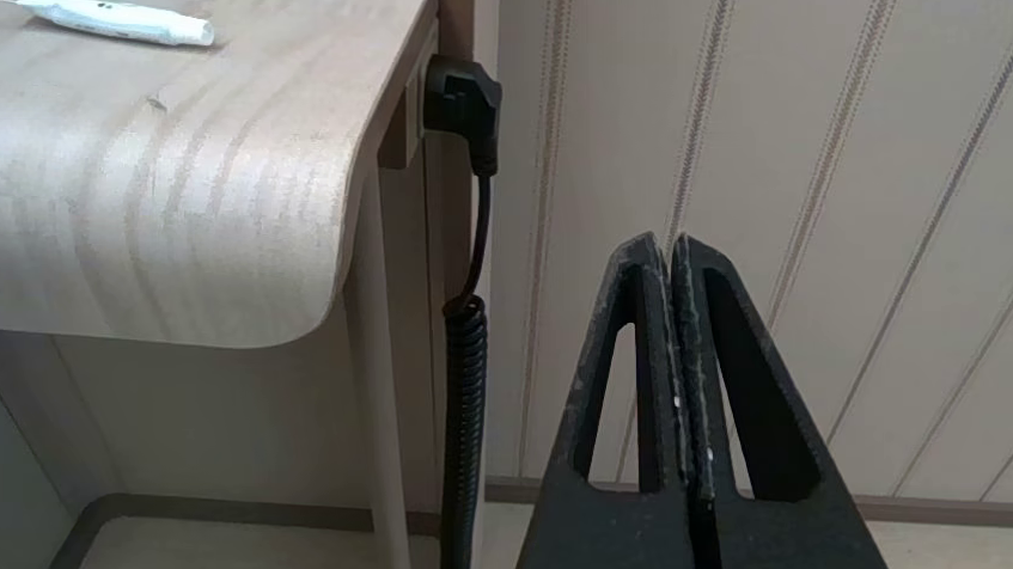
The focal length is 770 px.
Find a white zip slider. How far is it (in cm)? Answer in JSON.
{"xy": [99, 17], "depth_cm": 29.5}
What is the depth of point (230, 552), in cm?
88.3
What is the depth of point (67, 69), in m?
0.284
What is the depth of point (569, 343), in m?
0.781
